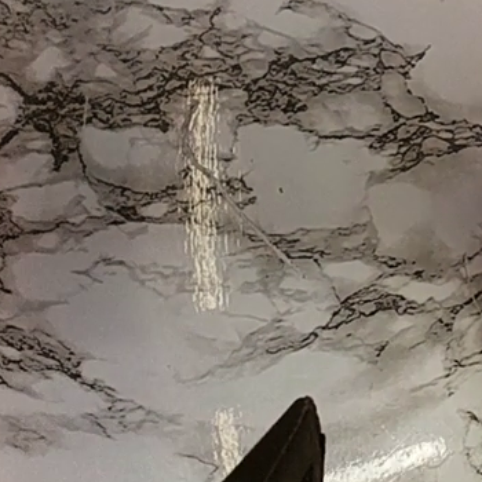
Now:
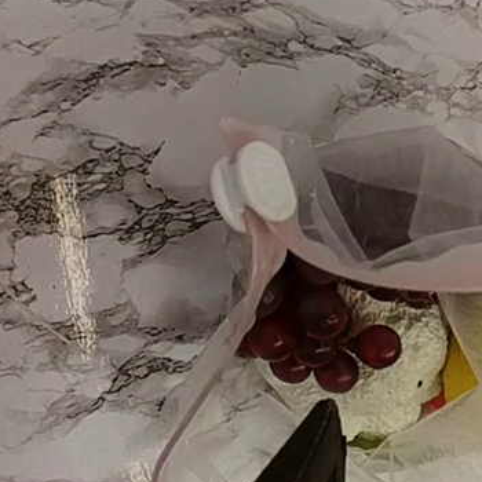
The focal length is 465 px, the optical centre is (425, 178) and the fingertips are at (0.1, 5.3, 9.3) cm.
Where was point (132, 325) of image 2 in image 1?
[369, 251]
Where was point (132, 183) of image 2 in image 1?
[391, 85]
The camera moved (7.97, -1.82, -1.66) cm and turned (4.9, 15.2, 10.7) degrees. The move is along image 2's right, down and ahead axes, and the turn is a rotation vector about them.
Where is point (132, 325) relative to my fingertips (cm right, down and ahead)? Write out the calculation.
Same point in image 1: (369, 251)
Lens distortion: too large to triangulate
Estimated depth ~ 18.8 cm
Right of the camera ~ -14.3 cm
Down from the camera ~ 7.2 cm
Offset = (right, down, depth) - fingertips = (-14.3, 7.2, 18.8) - (0.1, 5.3, 9.3) = (-14.4, 1.9, 9.5) cm
Between the fingers? no
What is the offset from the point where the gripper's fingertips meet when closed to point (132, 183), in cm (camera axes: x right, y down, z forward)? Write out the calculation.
Same point in image 1: (391, 85)
Lens distortion: too large to triangulate
Estimated depth ~ 21.0 cm
Right of the camera ~ -15.3 cm
Down from the camera ~ 0.3 cm
Offset = (right, down, depth) - fingertips = (-15.3, 0.3, 21.0) - (0.1, 5.3, 9.3) = (-15.4, -5.0, 11.7) cm
Between the fingers? no
